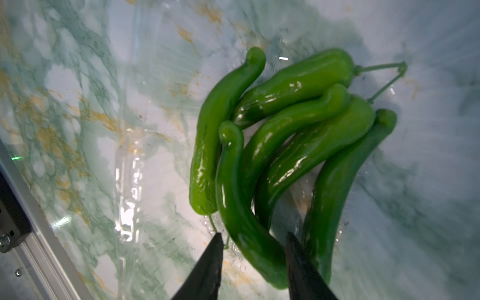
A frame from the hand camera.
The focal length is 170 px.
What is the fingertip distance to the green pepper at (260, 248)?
Around 0.4 inches to the green pepper at (260, 248).
